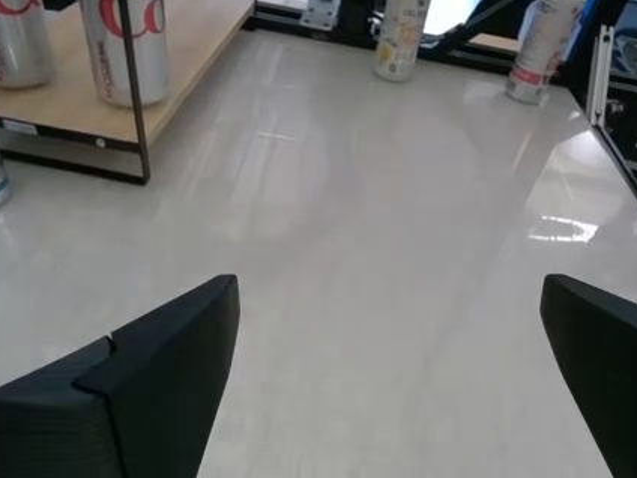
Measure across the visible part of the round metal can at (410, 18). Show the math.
Real size ≈ 5.6 cm
Endpoints: (385, 12), (425, 23)
Size in pixels = √((425 − 385)² + (23 − 12)²) = 41 px
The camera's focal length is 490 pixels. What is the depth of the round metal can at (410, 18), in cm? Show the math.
Depth = focal length × real size ÷ size in pixels = 490 × 5.6 ÷ 41 = 66.9 cm
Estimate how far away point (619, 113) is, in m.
0.91
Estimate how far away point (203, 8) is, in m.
0.68
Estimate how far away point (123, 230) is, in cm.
40.2
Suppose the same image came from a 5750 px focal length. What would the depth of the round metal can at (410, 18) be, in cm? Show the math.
Depth = focal length × real size ÷ size in pixels = 5750 × 5.6 ÷ 41 = 785.4 cm
